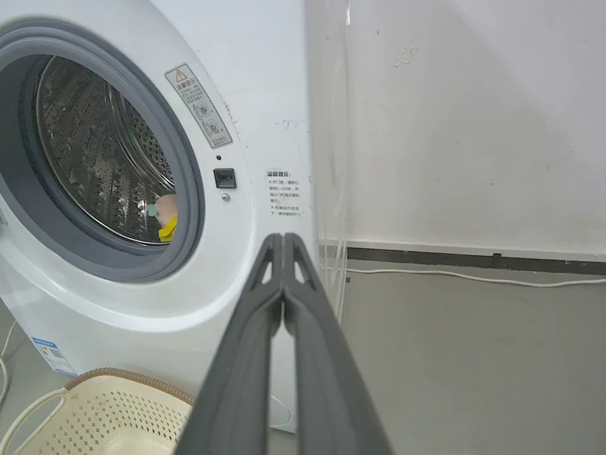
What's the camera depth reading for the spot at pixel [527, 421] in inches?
21.8 inches
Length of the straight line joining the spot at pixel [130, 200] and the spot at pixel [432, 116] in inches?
26.8 inches
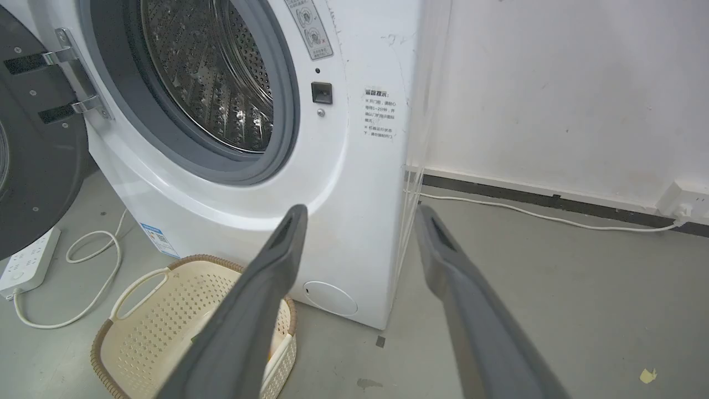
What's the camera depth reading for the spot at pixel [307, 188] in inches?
15.1 inches
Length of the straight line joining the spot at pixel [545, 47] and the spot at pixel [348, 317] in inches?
29.4 inches
